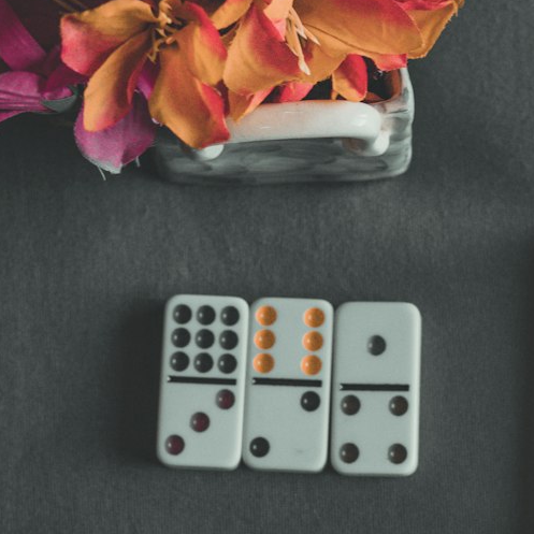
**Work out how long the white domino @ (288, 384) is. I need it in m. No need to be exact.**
0.05 m

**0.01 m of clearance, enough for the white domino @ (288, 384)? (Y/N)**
N

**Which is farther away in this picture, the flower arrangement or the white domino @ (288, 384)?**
the white domino

